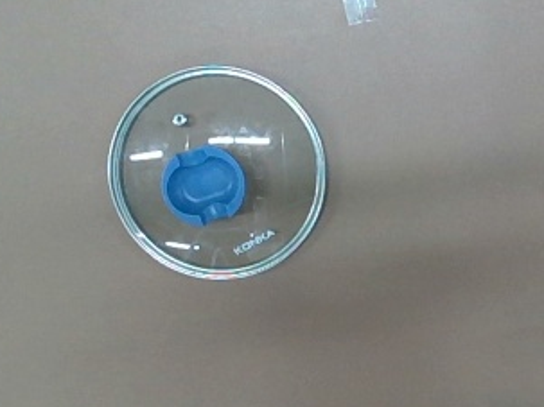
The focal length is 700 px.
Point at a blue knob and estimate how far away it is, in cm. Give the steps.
Position in the image: (205, 183)
Edge pixels: (163, 196), (245, 176)
Span in pixels = sqrt((245 - 163)**2 + (196 - 176)**2) = 84 px
True span ~ 6.5 cm
Depth = focal length * true span / span in pixels = 700 * 6.5 / 84 = 54.2 cm
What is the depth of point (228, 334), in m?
0.580
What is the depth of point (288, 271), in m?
0.568
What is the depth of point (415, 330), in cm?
57.7
